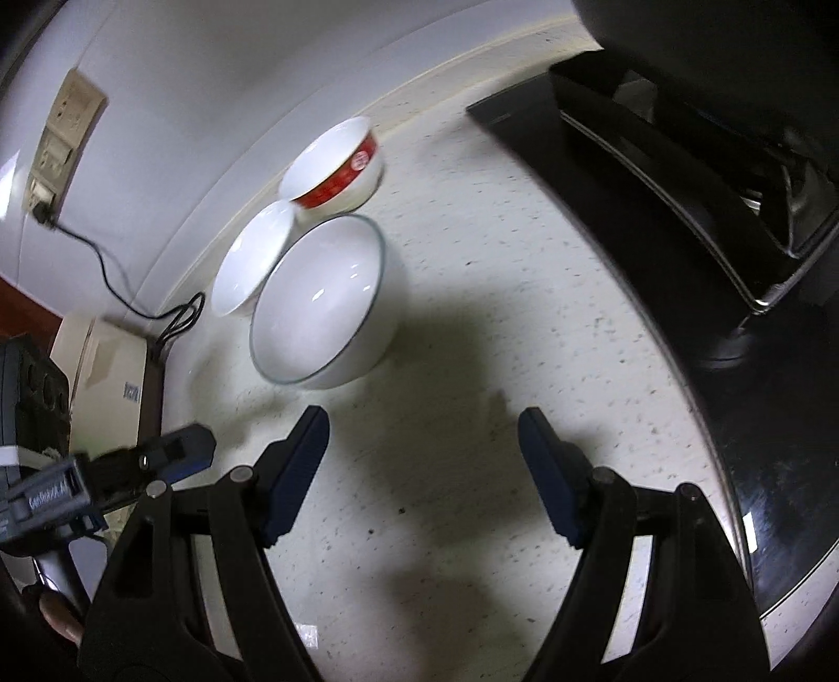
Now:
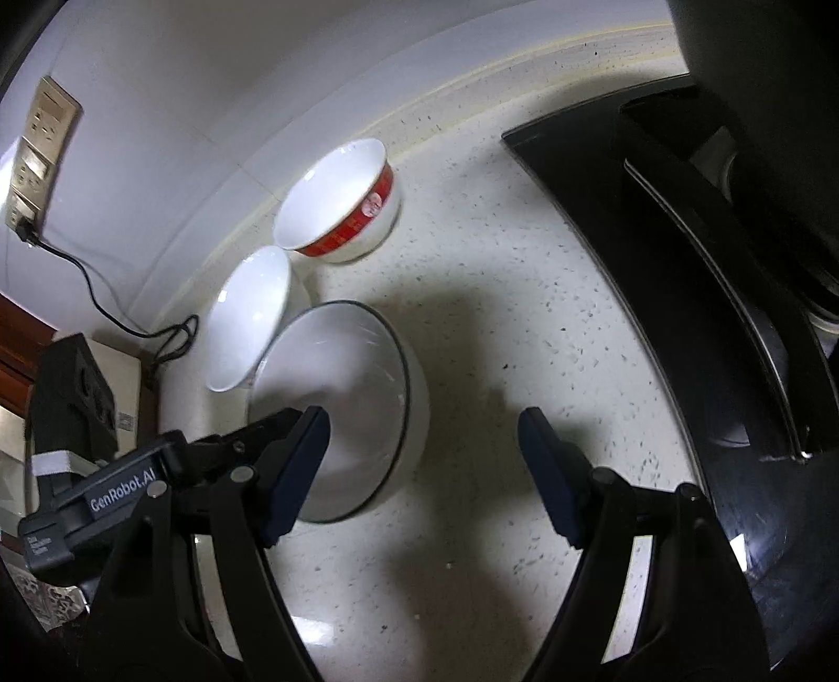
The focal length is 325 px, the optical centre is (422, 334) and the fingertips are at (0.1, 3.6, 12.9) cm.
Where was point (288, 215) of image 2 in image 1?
[292, 176]
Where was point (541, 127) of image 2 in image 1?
[498, 98]
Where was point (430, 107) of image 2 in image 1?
[408, 94]
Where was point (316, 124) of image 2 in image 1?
[315, 110]
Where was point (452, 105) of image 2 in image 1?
[426, 92]
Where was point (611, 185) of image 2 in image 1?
[556, 132]
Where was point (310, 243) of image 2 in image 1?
[308, 191]
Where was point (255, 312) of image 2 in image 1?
[263, 250]
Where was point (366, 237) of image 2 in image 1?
[355, 189]
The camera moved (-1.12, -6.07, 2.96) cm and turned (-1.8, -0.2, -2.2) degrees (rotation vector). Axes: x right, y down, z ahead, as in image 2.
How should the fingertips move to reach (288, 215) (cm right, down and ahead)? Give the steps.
Match in image 1: (292, 176)
Lens distortion: too large to triangulate
Estimated depth ≈ 22.0 cm
Right of the camera ≈ -10.2 cm
Down from the camera ≈ -9.0 cm
From the fingertips = (right, down, depth) - fingertips = (-10.2, -9.0, 22.0) - (0.1, 3.6, 12.9) = (-10.3, -12.6, 9.1) cm
Is that point where the fingertips would close? no
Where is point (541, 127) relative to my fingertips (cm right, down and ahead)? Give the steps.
Match in image 1: (498, 98)
Lens distortion: too large to triangulate
Estimated depth ≈ 19.1 cm
Right of the camera ≈ 8.7 cm
Down from the camera ≈ -15.2 cm
From the fingertips = (right, down, depth) - fingertips = (8.7, -15.2, 19.1) - (0.1, 3.6, 12.9) = (8.6, -18.8, 6.2) cm
Is that point where the fingertips would close? no
